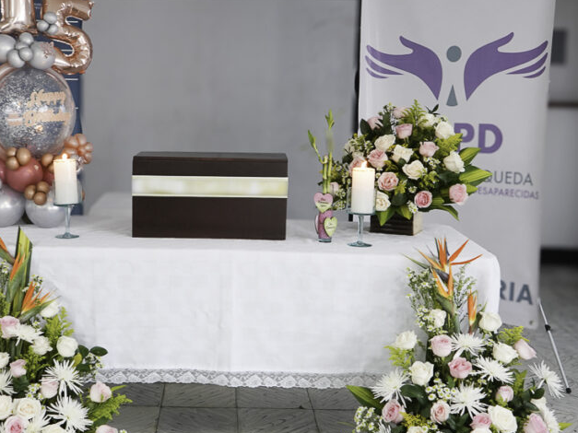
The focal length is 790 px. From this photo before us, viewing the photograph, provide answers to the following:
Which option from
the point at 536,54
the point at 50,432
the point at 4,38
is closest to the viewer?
the point at 50,432

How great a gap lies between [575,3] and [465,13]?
10.5ft

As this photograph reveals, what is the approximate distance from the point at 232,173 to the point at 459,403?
106cm

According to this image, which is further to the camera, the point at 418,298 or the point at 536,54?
the point at 536,54

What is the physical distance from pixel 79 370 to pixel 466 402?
1201mm

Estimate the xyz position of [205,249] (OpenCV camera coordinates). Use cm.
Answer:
(-28, 11, 260)

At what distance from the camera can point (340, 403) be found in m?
3.43

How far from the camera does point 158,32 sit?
20.2 ft

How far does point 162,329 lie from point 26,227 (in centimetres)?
68

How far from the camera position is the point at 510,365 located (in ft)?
8.39

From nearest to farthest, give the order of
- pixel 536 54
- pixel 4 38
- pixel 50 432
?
pixel 50 432 → pixel 4 38 → pixel 536 54

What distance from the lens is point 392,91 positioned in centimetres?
385

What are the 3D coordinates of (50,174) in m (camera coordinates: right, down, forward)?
(-0.86, -0.15, 2.83)

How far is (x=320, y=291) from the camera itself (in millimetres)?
2616

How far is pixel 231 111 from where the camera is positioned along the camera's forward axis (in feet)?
20.6

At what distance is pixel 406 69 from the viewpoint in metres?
3.82

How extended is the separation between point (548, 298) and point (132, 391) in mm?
3257

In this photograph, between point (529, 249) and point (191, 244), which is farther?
point (529, 249)

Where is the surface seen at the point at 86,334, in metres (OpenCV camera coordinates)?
(-0.68, 0.40, 2.61)

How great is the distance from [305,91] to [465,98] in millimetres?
2677

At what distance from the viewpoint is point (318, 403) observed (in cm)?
343

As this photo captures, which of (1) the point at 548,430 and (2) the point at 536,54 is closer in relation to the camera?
(1) the point at 548,430

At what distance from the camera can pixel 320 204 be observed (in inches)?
109
